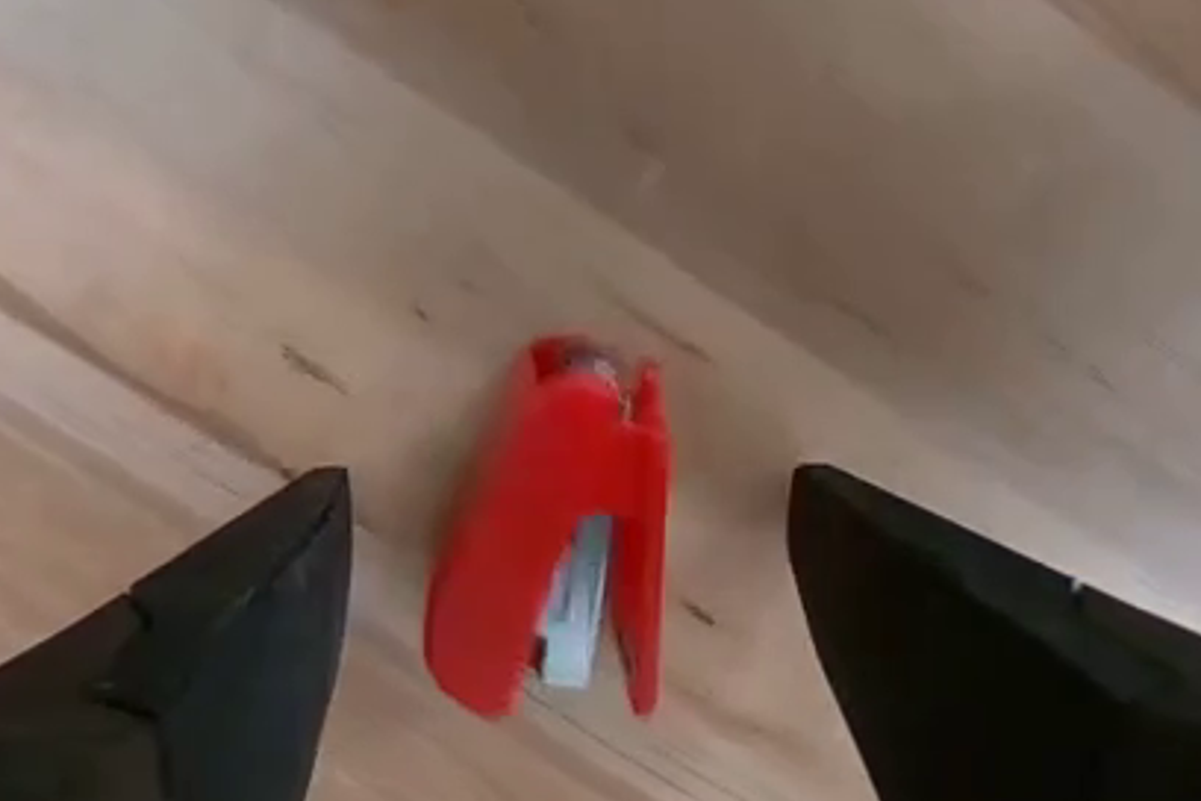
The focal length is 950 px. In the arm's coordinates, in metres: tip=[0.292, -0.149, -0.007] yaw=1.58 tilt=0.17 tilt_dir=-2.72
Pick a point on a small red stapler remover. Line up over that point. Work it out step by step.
Small red stapler remover: pixel (557, 531)
Going straight down, the gripper lands at: (582, 501)
Offset right in the image ≈ -0.002 m
Offset up in the image ≈ 0.002 m
Image right, in the arm's axes = (cos(yaw), sin(yaw)) = (cos(1.58), sin(1.58)) = (-0.009, 1.000)
Image up, in the arm's axes = (-sin(yaw), cos(yaw)) = (-1.000, -0.009)
Move = offset right × image right + offset up × image up = -0.002 × (-0.009, 1.000) + 0.002 × (-1.000, -0.009) = (-0.002, -0.002) m
Target = tip + move = (0.292, -0.149) + (-0.002, -0.002) = (0.290, -0.151) m
Distance to move = √((-0.002)² + (-0.002)²) = 0.003 m
Lined up to begin with (within 0.02 m)? 0.003 < 0.02, so yes
